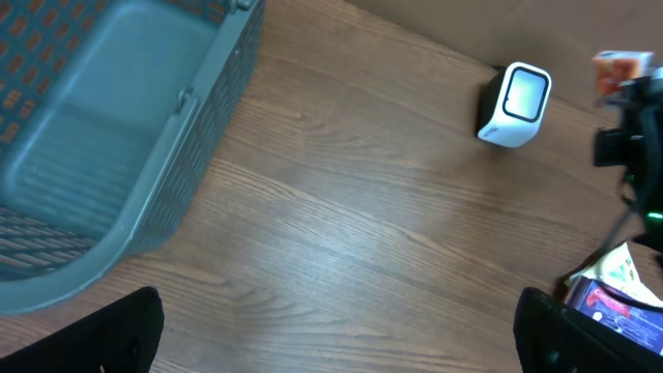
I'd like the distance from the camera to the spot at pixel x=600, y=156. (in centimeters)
40.5 centimeters

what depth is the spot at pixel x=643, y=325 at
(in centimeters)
50.2 centimeters

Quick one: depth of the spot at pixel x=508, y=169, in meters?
0.619 meters

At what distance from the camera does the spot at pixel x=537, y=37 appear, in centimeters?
57.6 centimeters

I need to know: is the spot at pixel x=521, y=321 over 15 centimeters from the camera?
No

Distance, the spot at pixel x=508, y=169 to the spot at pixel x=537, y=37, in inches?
9.1 inches

